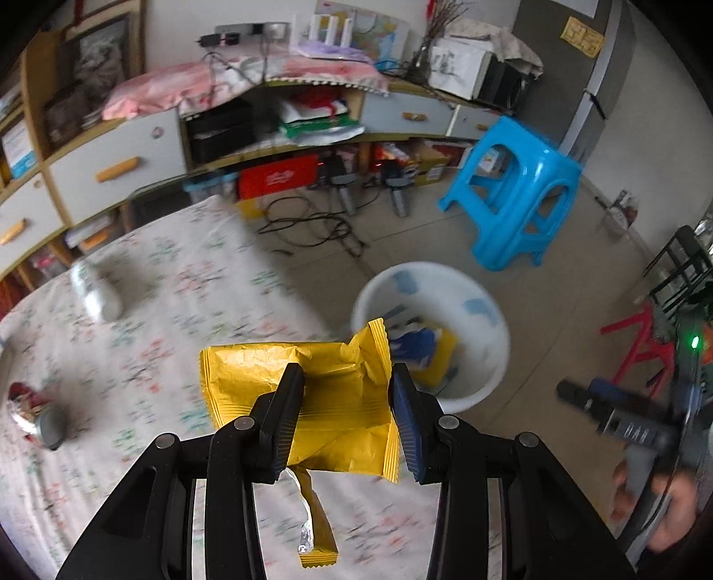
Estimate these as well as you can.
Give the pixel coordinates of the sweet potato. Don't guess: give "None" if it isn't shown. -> None
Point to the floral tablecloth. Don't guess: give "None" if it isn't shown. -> x=178, y=277
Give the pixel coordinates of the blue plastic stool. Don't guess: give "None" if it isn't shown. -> x=513, y=192
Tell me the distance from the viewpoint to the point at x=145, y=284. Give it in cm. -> 24.5
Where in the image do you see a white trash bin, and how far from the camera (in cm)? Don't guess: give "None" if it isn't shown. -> x=481, y=357, 32.6cm
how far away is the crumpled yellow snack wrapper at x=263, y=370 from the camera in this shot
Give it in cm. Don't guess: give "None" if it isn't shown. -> 12.0
